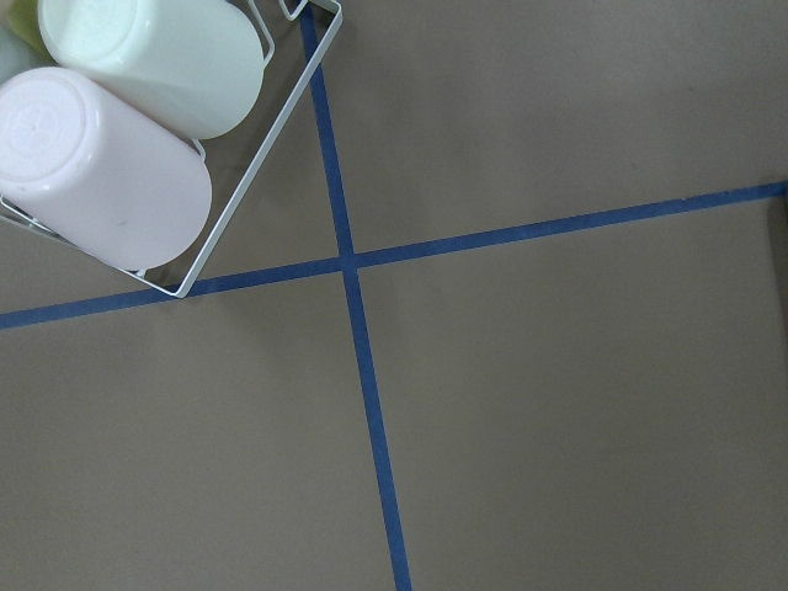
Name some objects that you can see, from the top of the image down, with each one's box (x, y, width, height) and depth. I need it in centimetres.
- white plastic cup: [38, 0, 225, 139], 26.0 cm
- white plastic cup: [0, 25, 44, 59], 24.2 cm
- white plastic cup: [0, 68, 212, 203], 22.1 cm

